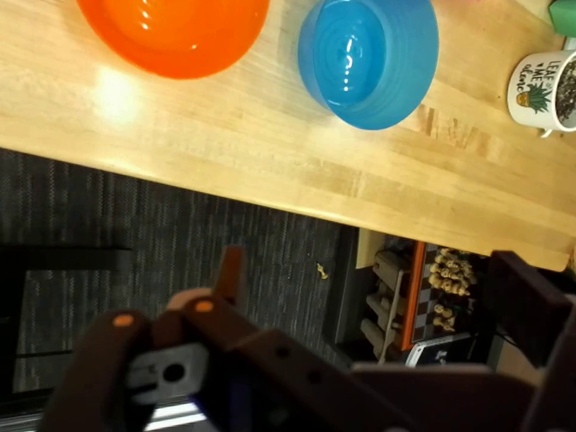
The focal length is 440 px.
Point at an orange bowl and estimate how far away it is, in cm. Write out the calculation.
Pixel: (181, 38)
Opposite edges: (102, 39), (255, 39)
Apparent size = 255 − 102 = 153 px
True size ≈ 10.3 cm
Depth = focal length × true size ÷ apparent size = 440 × 10.3 ÷ 153 = 29.6 cm
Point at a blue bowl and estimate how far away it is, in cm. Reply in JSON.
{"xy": [368, 47], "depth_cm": 38.1}
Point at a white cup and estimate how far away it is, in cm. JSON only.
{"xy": [536, 77], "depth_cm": 45.4}
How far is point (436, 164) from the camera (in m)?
0.456
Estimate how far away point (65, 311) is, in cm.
114.8
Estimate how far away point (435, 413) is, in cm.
8.3
